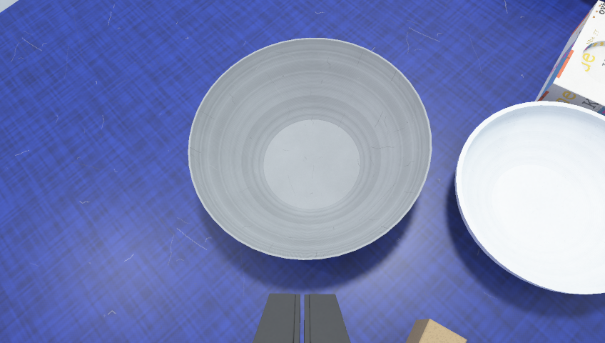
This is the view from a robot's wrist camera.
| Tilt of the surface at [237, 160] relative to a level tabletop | 43 degrees |
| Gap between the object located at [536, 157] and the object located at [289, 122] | 25mm |
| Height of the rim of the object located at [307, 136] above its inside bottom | 53mm |
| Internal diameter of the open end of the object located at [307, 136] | 187mm |
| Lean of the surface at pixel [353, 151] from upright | 90 degrees |
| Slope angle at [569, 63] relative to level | 1 degree |
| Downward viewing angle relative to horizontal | 68 degrees |
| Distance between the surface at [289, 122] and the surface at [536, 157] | 217mm |
